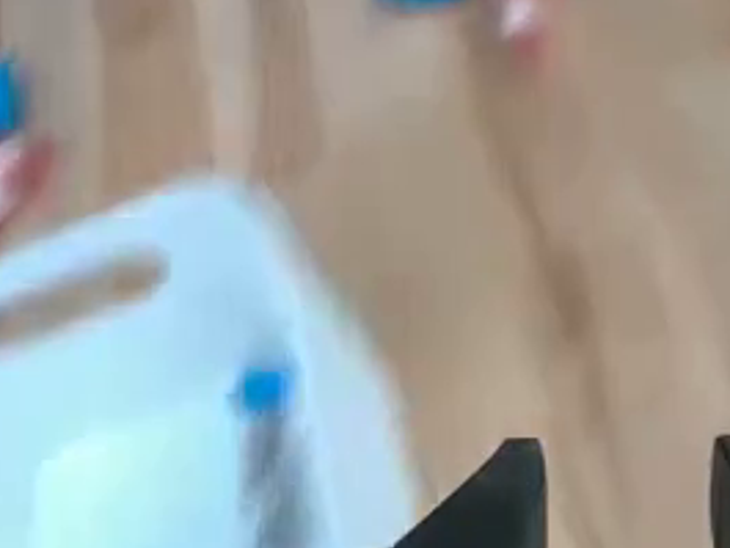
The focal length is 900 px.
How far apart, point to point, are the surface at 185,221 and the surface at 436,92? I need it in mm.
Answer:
117 mm
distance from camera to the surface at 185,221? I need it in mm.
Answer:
229 mm
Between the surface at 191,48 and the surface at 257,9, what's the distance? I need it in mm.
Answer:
29 mm
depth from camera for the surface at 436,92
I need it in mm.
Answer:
312 mm
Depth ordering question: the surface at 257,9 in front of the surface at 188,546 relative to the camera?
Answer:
No
